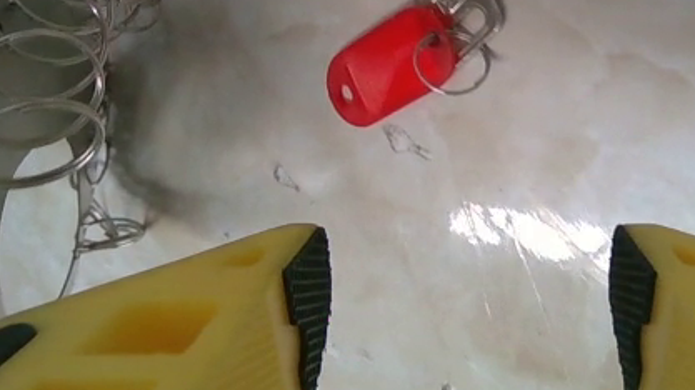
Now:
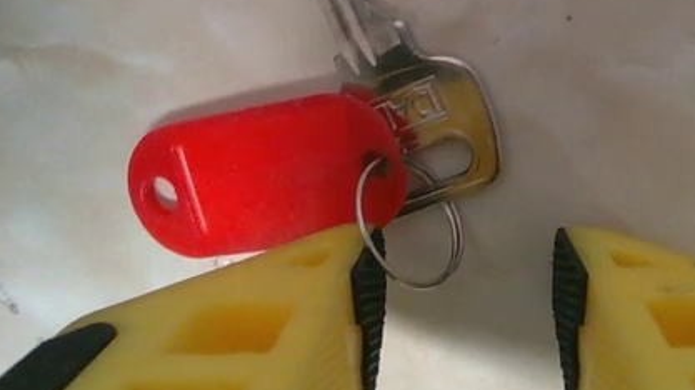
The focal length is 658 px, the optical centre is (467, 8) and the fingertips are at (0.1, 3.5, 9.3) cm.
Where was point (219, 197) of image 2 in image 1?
[371, 86]
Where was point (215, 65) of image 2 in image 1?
[358, 11]
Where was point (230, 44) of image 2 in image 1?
out of view
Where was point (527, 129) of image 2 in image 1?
out of view
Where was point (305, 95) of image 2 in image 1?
[400, 11]
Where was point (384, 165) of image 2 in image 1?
[442, 39]
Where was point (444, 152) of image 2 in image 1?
[472, 18]
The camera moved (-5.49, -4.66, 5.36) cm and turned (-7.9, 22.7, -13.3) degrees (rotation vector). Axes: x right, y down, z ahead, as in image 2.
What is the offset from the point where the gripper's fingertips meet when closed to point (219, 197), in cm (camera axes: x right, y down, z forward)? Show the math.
Match in image 1: (371, 86)
Lens distortion: small
Corrected for the turn = (371, 86) rotated by (7.9, -22.7, 13.3) degrees = (67, -62)
Parallax in y = -62 − 197 = -259 px
Pixels from centre = -62 − 8 = -70 px
Depth = (focal length × move down − pixels from centre × move ahead) ÷ parallax = (658 × (-4.66) − (-70) × 5.36) ÷ (-259) = (-3066.28 − (-375.2)) ÷ (-259) = -2691.08 ÷ (-259) = 10.4 cm
Right of the camera = (x − centre x) × depth ÷ focal length = (219 − 467) × 10.4 ÷ 658 = -3.9 cm
Down from the camera = (y − centre y) × depth ÷ focal length = (197 − 8) × 10.4 ÷ 658 = 3.0 cm
From the fingertips = (right, down, depth) − fingertips = (-3.9, 3.0, 10.4) − (0.1, 3.5, 9.3) = (-4.0, -0.5, 1.1) cm
Is that point where the fingertips would close? maybe
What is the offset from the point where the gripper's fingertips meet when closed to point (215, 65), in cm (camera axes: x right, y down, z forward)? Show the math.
Match in image 1: (358, 11)
Lens distortion: small
Corrected for the turn = (358, 11) rotated by (7.9, -22.7, 13.3) degrees = (67, -152)
Parallax in y = -152 − 65 = -217 px
Pixels from centre = -152 − 8 = -160 px
Depth = (focal length × move down − pixels from centre × move ahead) ÷ parallax = (658 × (-4.66) − (-160) × 5.36) ÷ (-217) = (-3066.28 − (-857.6)) ÷ (-217) = -2208.68 ÷ (-217) = 10.2 cm
Right of the camera = (x − centre x) × depth ÷ focal length = (215 − 467) × 10.2 ÷ 658 = -3.9 cm
Down from the camera = (y − centre y) × depth ÷ focal length = (65 − 8) × 10.2 ÷ 658 = 0.9 cm
From the fingertips = (right, down, depth) − fingertips = (-3.9, 0.9, 10.2) − (0.1, 3.5, 9.3) = (-4.0, -2.6, 0.9) cm
Is that point where the fingertips would close? no
